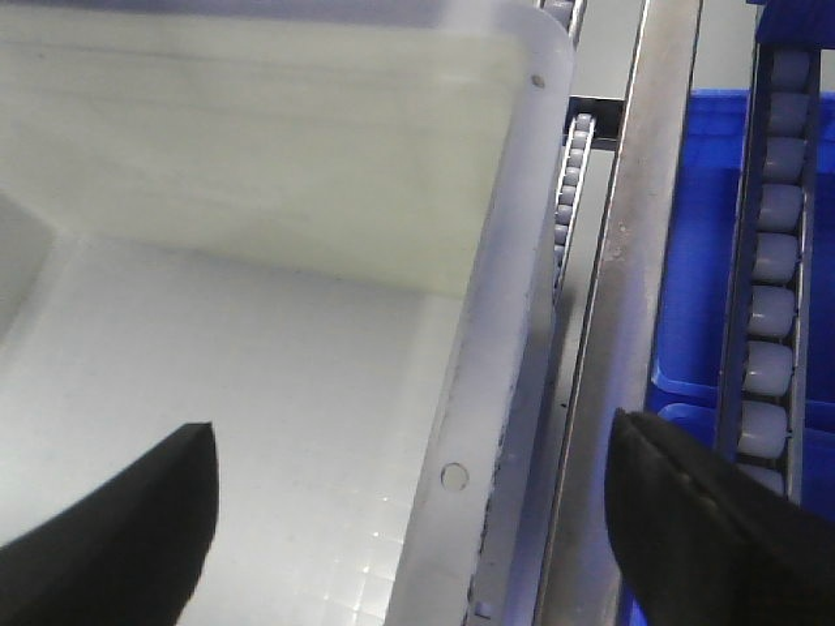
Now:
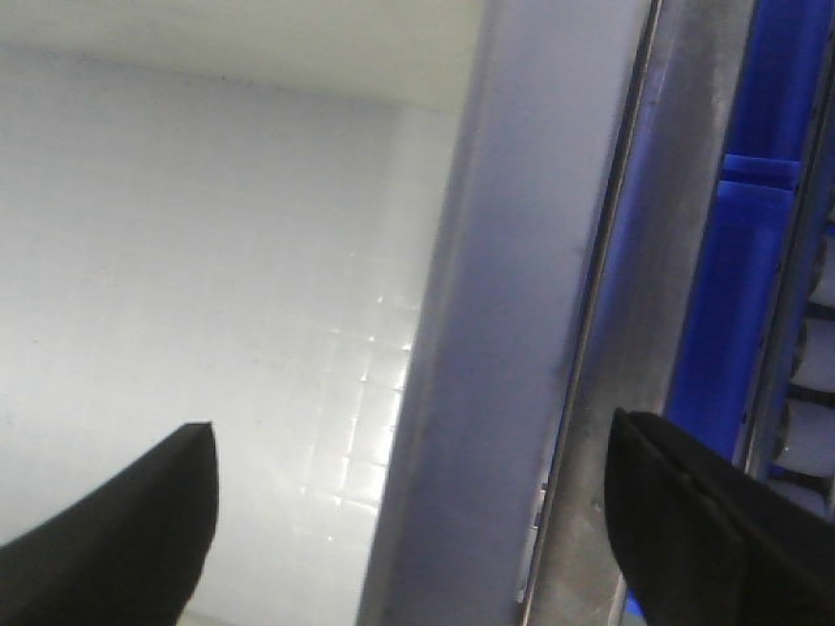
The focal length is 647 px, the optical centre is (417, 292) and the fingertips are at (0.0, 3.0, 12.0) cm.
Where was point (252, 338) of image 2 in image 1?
[295, 464]
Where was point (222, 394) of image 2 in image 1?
[264, 511]
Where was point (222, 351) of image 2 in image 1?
[268, 474]
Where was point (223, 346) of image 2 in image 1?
[270, 470]
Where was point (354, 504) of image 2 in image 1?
[368, 617]
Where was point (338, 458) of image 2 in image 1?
[358, 576]
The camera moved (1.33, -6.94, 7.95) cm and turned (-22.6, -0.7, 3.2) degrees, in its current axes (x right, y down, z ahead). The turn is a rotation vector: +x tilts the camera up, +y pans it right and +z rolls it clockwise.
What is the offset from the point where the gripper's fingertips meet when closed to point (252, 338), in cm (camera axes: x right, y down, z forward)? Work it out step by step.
Same point in image 1: (295, 464)
Lens distortion: small
Without the rotation = (295, 464) rotated by (22.6, 0.7, -3.2) degrees = (309, 211)
Parallax in y = 211 - 338 = -127 px
Pixels from centre = 211 - 292 = -81 px
Depth = (focal length * move down - pixels from centre * move ahead) / parallax = (647 * (-6.94) - (-81) * 7.95) / (-127) = (-4490.18 - (-643.95)) / (-127) = -3846.23 / (-127) = 30.3 cm
Right of the camera = (x - centre x) * depth / focal length = (252 - 417) * 30.3 / 647 = -7.7 cm
Down from the camera = (y - centre y) * depth / focal length = (338 - 292) * 30.3 / 647 = 2.2 cm
Offset = (right, down, depth) - fingertips = (-7.7, 2.2, 30.3) - (0.0, 3.0, 12.0) = (-7.7, -0.8, 18.3) cm
Between the fingers? no
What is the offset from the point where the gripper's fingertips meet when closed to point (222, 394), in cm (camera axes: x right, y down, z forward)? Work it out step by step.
Same point in image 1: (264, 511)
Lens distortion: small
Without the rotation = (264, 511) rotated by (22.6, 0.7, -3.2) degrees = (285, 255)
Parallax in y = 255 - 394 = -139 px
Pixels from centre = 255 - 292 = -37 px
Depth = (focal length * move down - pixels from centre * move ahead) / parallax = (647 * (-6.94) - (-37) * 7.95) / (-139) = (-4490.18 - (-294.15)) / (-139) = -4196.03 / (-139) = 30.2 cm
Right of the camera = (x - centre x) * depth / focal length = (222 - 417) * 30.2 / 647 = -9.1 cm
Down from the camera = (y - centre y) * depth / focal length = (394 - 292) * 30.2 / 647 = 4.8 cm
Offset = (right, down, depth) - fingertips = (-9.1, 4.8, 30.2) - (0.0, 3.0, 12.0) = (-9.1, 1.8, 18.2) cm
Between the fingers? no
